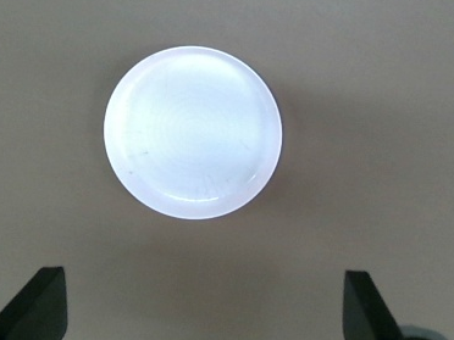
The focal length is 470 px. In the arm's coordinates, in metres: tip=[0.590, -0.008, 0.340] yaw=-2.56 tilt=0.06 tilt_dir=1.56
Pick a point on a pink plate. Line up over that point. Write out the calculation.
Pink plate: pixel (192, 132)
Where the gripper would land: (238, 113)
Error right in the image ≈ -0.050 m
Error up in the image ≈ -0.021 m
Image right, in the arm's axes = (cos(yaw), sin(yaw)) = (cos(-2.56), sin(-2.56)) = (-0.836, -0.549)
Image up, in the arm's axes = (-sin(yaw), cos(yaw)) = (0.549, -0.836)
Move = error right × image right + error up × image up = -0.050 × (-0.836, -0.549) + (-0.021) × (0.549, -0.836) = (0.030, 0.045) m
New position = tip + move = (0.590, -0.008) + (0.030, 0.045) = (0.620, 0.037) m
Length of the move = √(0.030² + 0.045²) = 0.054 m
Already lined up (within 0.02 m)? 0.054 ≥ 0.02, so no
